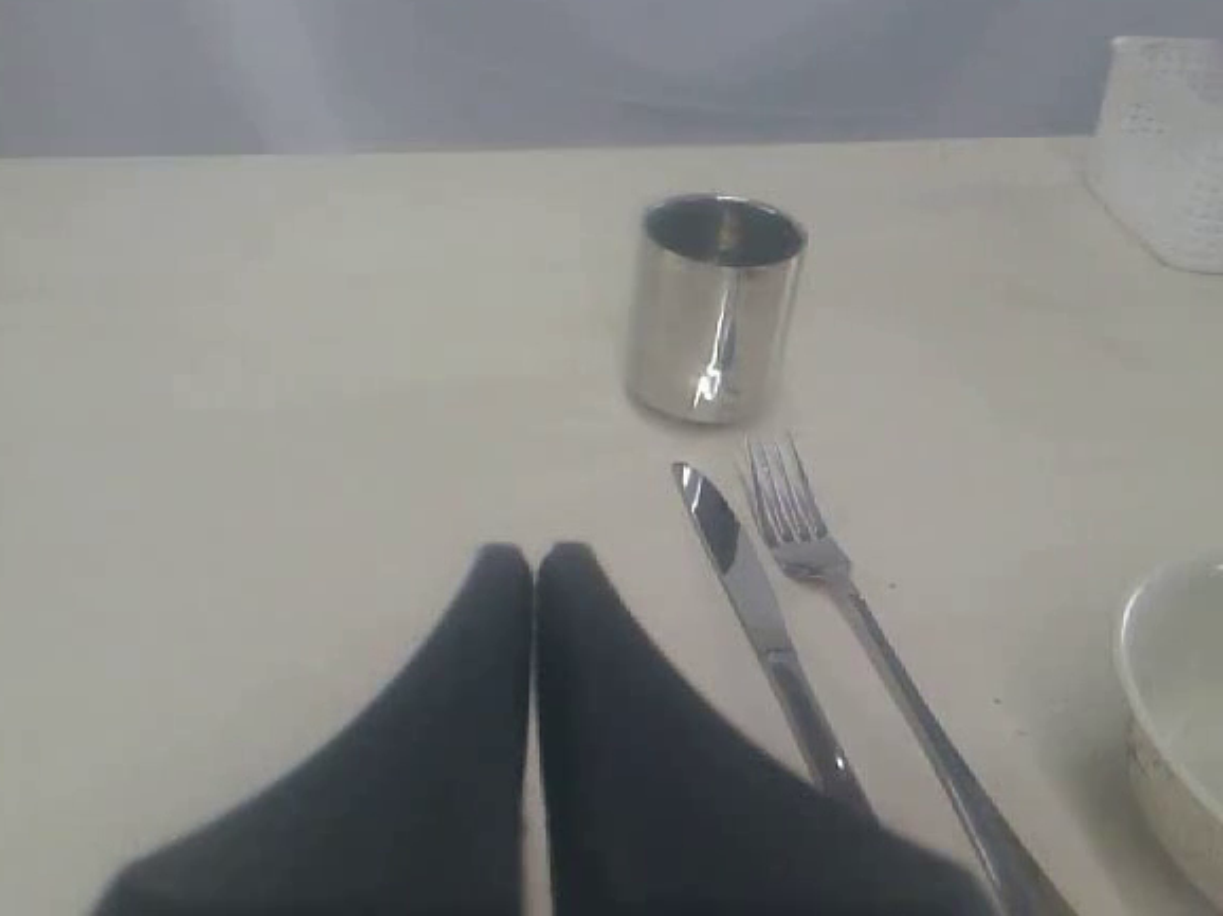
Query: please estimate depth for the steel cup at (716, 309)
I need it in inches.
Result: 16.2 inches
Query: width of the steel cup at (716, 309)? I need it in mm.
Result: 66 millimetres
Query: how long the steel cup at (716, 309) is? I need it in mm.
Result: 100 millimetres
